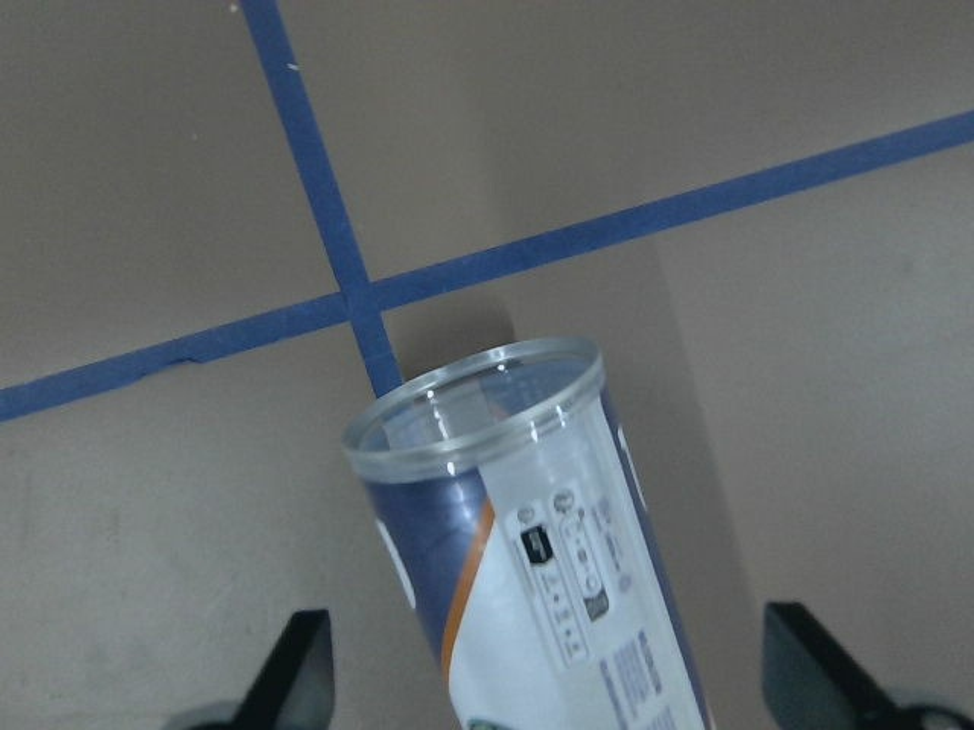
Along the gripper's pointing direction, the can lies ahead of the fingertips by 1.1 centimeters.
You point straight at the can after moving 1.2 centimeters left and 3.4 centimeters up.
